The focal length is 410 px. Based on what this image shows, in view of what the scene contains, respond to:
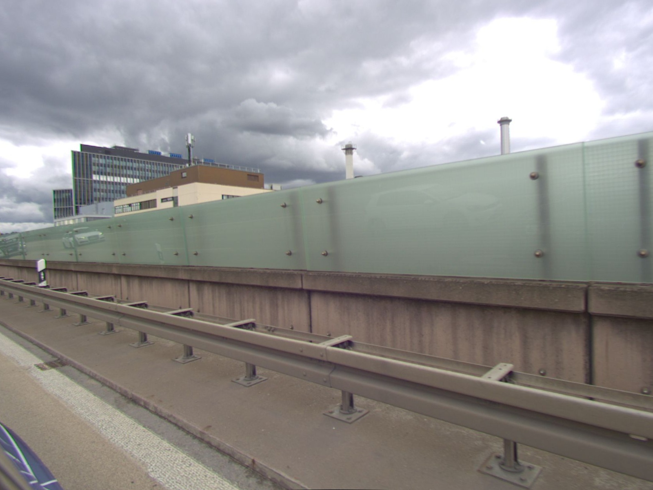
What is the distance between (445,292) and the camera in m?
3.62

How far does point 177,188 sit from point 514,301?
8240 centimetres

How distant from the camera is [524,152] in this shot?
325cm

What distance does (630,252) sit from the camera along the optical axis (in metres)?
2.88

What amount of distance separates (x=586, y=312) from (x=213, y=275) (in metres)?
4.90

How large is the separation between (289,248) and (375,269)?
136cm

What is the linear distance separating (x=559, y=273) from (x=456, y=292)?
0.83 metres

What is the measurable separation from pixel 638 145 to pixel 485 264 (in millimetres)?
1374

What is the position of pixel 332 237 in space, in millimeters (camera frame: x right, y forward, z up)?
(77, 4778, 80)

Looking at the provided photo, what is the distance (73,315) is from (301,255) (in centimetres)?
643

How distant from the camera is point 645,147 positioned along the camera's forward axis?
277 cm

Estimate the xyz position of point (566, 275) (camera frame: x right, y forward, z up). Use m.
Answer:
(1.84, 3.07, -0.23)

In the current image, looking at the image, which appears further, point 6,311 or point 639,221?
point 6,311

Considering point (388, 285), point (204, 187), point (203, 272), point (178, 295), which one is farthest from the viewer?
point (204, 187)

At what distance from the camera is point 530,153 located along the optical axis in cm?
325

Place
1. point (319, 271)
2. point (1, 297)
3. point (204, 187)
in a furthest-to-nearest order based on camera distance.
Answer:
1. point (204, 187)
2. point (1, 297)
3. point (319, 271)

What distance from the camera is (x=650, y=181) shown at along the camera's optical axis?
2754mm

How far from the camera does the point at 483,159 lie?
11.3 feet

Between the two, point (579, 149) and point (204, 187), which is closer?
point (579, 149)

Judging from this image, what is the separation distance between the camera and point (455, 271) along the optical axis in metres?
3.73

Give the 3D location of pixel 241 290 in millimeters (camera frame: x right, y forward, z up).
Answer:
(-1236, 5959, -645)

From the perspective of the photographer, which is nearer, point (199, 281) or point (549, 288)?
point (549, 288)

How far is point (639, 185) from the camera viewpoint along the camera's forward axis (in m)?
2.75
